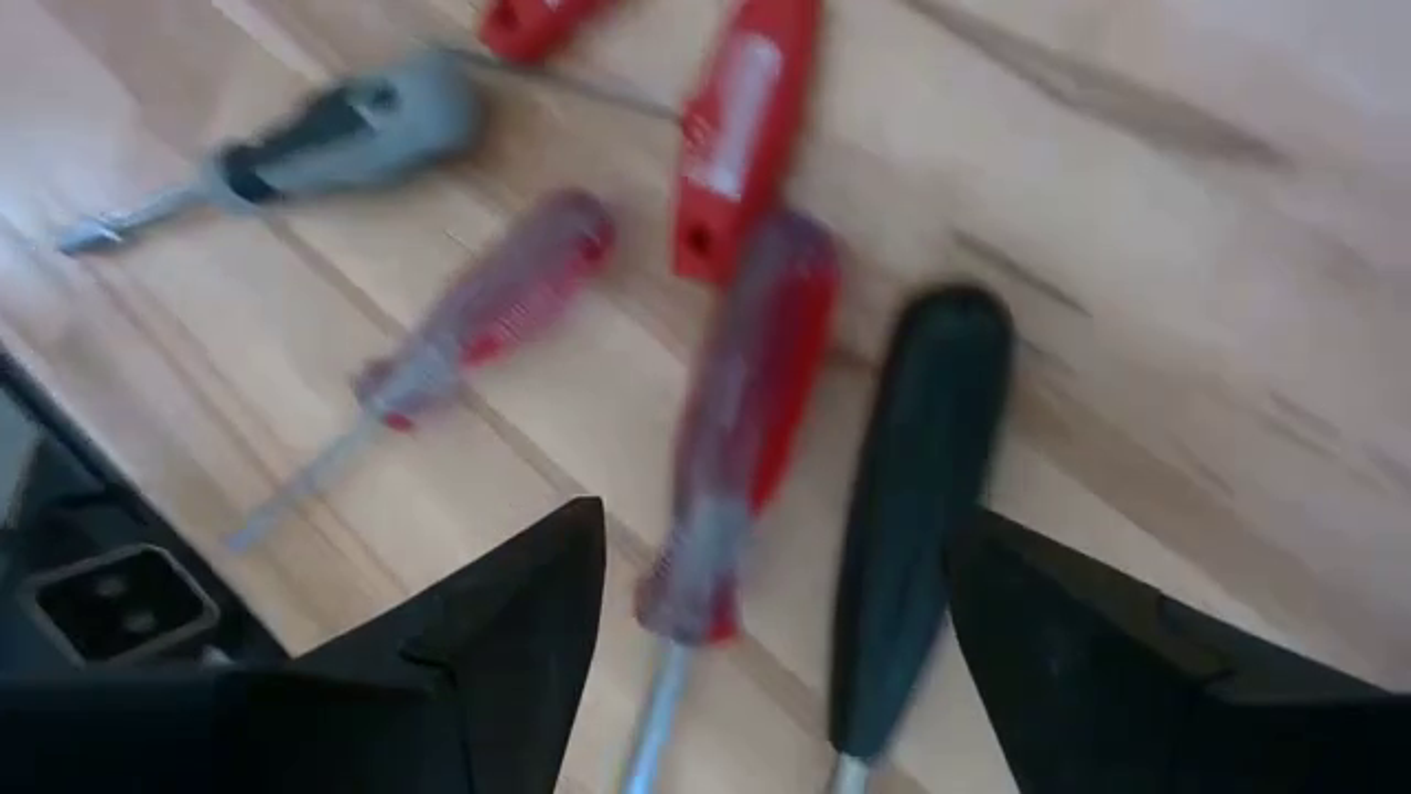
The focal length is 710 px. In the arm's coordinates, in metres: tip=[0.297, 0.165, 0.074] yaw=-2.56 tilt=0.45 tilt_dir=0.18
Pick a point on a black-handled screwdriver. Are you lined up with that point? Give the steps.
Black-handled screwdriver: pixel (942, 389)
Where the gripper would land: (857, 441)
Gap right in the image ≈ 0.017 m
Gap up in the image ≈ 0.014 m
Image right, in the arm's axes = (cos(yaw), sin(yaw)) = (cos(-2.56), sin(-2.56)) = (-0.836, -0.549)
Image up, in the arm's axes = (-sin(yaw), cos(yaw)) = (0.549, -0.836)
Move = gap right · image right + gap up · image up = 0.017 · (-0.836, -0.549) + 0.014 · (0.549, -0.836) = (-0.007, -0.021) m
Goal = tip + move = (0.297, 0.165) + (-0.007, -0.021) = (0.290, 0.144) m
Distance to move = √((-0.007)² + (-0.021)²) = 0.022 m
Lined up (within 0.02 m)? 0.022 ≥ 0.02, so no
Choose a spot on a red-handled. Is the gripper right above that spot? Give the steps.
Red-handled: pixel (741, 117)
Where the gripper would land: (857, 441)
Gap right in the image ≈ -0.032 m
Gap up in the image ≈ 0.072 m
Image right, in the arm's axes = (cos(yaw), sin(yaw)) = (cos(-2.56), sin(-2.56)) = (-0.836, -0.549)
Image up, in the arm's axes = (-sin(yaw), cos(yaw)) = (0.549, -0.836)
Move = gap right · image right + gap up · image up = -0.032 · (-0.836, -0.549) + 0.072 · (0.549, -0.836) = (0.066, -0.043) m
Goal = tip + move = (0.297, 0.165) + (0.066, -0.043) = (0.363, 0.122) m
Distance to move = √(0.066² + (-0.043)²) = 0.079 m
Lined up (within 0.02 m)? 0.079 ≥ 0.02, so no
